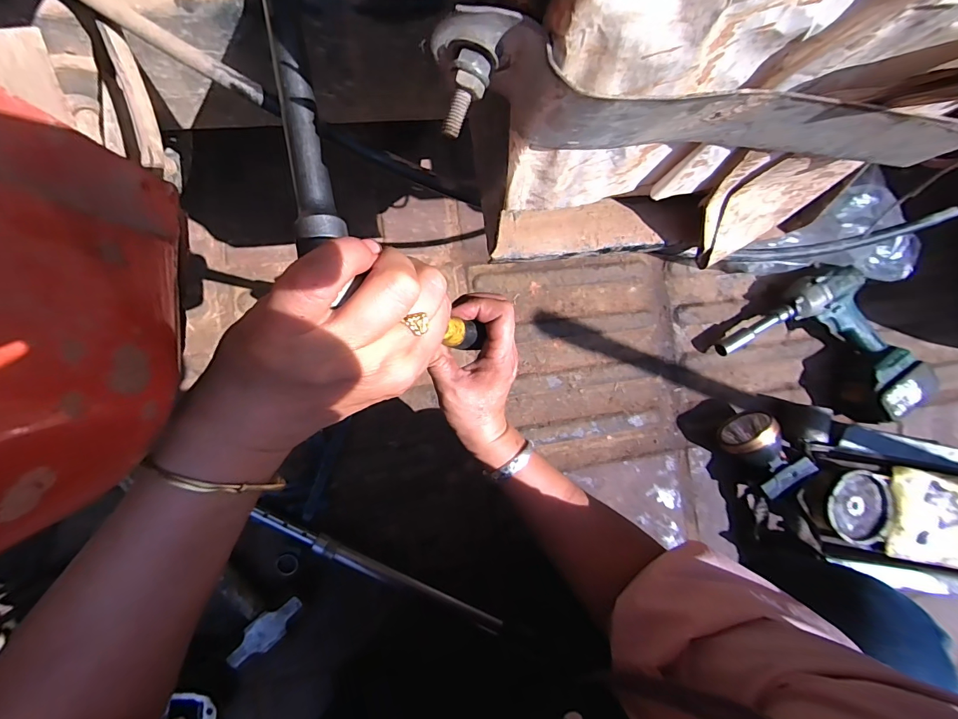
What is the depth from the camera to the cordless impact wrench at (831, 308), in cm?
62.7
